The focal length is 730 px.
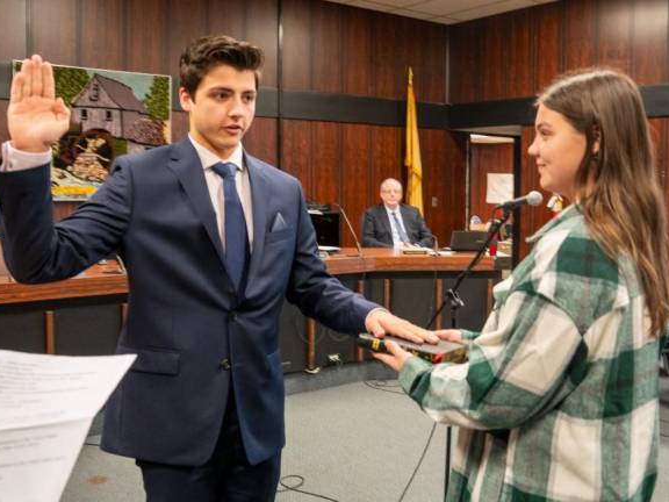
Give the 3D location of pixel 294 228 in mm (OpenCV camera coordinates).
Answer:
(-96, -54, 1754)

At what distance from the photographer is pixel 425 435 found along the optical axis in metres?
4.28

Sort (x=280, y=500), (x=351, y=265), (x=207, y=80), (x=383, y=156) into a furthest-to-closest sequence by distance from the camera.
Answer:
1. (x=383, y=156)
2. (x=351, y=265)
3. (x=280, y=500)
4. (x=207, y=80)

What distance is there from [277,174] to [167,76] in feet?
19.1

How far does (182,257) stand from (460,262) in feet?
13.8

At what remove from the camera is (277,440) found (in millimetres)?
1637

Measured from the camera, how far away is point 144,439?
1521 millimetres

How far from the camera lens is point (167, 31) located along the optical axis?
7.24 metres

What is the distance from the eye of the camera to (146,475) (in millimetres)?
1557

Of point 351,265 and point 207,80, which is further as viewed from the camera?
point 351,265

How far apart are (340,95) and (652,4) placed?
341 cm

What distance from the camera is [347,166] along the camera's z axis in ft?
28.3

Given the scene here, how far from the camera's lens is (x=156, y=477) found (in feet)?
5.05

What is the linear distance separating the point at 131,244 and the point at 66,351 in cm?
269

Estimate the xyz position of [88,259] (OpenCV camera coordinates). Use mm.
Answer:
(-506, 18, 1504)

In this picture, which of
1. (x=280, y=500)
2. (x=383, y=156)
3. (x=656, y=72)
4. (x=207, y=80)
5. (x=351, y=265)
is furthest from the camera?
(x=383, y=156)

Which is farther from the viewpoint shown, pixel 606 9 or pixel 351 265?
pixel 606 9

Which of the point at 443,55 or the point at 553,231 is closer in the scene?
the point at 553,231

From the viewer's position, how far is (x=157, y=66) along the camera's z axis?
7181 mm

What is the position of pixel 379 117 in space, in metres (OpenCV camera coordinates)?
(0.54, -1.61, 8.83)

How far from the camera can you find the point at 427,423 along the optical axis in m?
4.49

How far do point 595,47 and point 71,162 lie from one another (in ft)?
18.3

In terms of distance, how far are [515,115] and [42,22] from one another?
526cm
